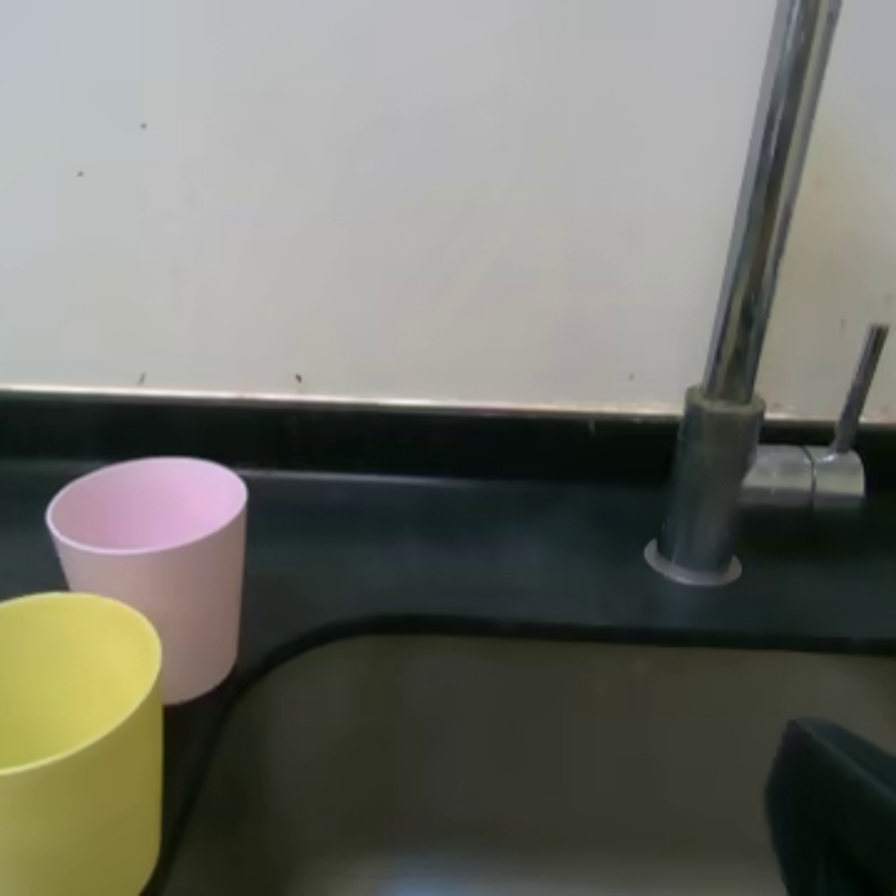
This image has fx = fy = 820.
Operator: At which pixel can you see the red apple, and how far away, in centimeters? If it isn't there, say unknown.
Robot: unknown
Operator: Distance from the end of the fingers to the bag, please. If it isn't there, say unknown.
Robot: unknown
